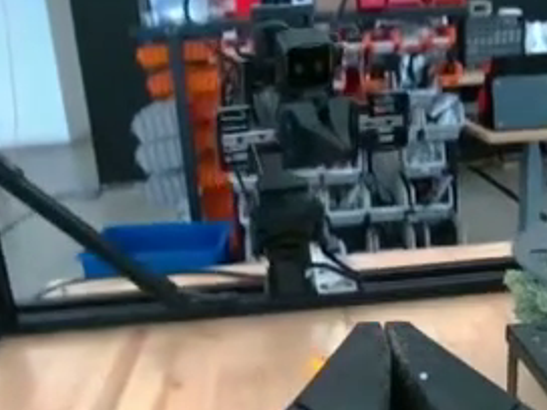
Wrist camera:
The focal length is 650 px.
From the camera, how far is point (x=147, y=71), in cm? 304.7 cm from the camera.
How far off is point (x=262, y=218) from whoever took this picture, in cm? 77.3 cm from the camera.
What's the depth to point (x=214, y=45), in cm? The camera is 294.5 cm from point (x=214, y=45).
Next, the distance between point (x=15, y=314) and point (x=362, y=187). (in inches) About 72.5 in apart.
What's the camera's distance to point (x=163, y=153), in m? I'd say 3.066 m.
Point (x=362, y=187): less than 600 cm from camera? yes
